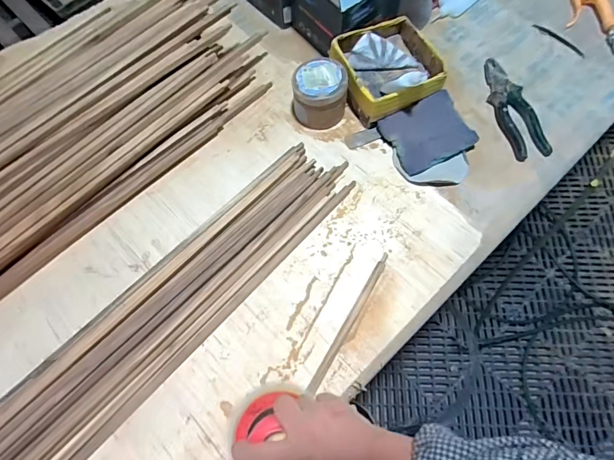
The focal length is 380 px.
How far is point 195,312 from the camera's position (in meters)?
0.49

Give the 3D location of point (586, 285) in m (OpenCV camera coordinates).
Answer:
(0.871, 0.175, 1.172)

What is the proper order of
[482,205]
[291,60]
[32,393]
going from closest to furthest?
[32,393], [482,205], [291,60]

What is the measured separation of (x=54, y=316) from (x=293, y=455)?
37.5 cm

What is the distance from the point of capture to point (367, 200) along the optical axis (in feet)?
1.83

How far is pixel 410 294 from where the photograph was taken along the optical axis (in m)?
0.50

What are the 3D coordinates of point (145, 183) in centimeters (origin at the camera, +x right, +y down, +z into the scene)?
(-24.8, -7.2, 57.5)

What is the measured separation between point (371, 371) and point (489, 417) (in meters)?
0.83

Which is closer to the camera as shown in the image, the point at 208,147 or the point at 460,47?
the point at 208,147

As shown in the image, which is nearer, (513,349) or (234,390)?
(234,390)

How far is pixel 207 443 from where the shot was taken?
448 mm

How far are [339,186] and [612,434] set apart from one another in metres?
1.14

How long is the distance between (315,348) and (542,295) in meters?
1.00

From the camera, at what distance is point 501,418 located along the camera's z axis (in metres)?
1.07

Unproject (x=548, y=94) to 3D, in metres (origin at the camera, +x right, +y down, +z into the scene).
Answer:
(0.395, -0.222, 0.615)

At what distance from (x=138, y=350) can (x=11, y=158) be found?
306mm

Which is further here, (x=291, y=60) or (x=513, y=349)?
(x=513, y=349)

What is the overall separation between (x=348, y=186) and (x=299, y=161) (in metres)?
0.08

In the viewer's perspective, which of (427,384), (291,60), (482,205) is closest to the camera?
(482,205)

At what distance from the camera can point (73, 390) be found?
45.3 cm

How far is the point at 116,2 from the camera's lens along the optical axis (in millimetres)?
676

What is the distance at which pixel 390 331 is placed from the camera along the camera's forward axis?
49.1 cm

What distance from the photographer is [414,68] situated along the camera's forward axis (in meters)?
0.60
